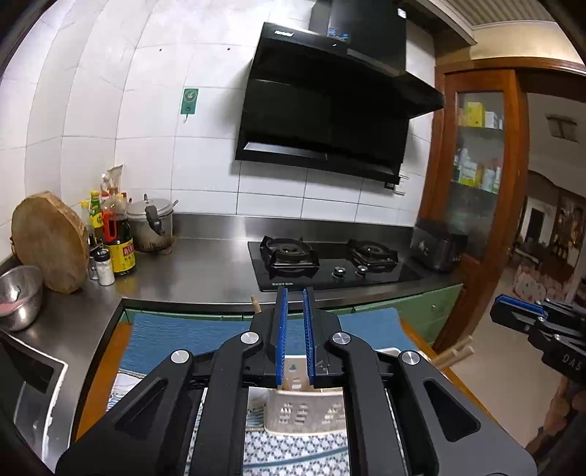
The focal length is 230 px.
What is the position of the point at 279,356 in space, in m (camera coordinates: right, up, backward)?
(-0.006, -0.043, -0.074)

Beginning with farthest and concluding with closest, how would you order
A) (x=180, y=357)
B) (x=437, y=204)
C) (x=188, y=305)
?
(x=437, y=204) > (x=188, y=305) > (x=180, y=357)

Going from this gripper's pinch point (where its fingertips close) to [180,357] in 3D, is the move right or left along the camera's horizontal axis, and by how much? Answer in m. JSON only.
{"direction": "left", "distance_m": 0.040}

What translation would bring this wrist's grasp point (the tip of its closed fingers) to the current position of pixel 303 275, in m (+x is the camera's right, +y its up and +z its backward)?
(0.032, -0.109, -0.716)

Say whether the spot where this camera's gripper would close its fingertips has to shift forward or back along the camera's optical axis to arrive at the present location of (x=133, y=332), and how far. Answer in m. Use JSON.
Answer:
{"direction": "forward", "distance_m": 0.243}

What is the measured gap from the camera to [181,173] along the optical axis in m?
0.921

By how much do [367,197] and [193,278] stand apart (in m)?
1.003

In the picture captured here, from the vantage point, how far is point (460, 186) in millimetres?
1116

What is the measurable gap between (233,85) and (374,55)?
0.637 metres

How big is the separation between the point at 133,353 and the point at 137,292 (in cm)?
27.2

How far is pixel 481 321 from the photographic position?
3.684ft

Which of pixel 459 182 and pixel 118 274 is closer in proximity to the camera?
pixel 118 274

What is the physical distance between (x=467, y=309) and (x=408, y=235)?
2.110 feet

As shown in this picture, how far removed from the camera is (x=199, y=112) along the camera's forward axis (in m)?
0.849

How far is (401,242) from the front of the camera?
4.493 feet

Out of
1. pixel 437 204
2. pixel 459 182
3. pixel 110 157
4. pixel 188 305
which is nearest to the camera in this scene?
pixel 188 305

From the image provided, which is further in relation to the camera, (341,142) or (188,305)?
(341,142)

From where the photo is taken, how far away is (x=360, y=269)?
886 millimetres

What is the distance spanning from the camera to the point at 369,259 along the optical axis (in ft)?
3.322

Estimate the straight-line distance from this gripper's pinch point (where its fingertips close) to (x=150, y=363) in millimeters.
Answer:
403

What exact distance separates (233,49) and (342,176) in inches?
34.70

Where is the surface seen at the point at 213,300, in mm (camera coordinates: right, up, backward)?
(-236, -183, -605)

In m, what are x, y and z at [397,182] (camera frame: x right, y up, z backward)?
(0.589, 0.316, -1.182)

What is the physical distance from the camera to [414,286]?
33.82 inches

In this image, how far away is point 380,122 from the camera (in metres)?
1.005

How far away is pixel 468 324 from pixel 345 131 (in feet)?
4.318
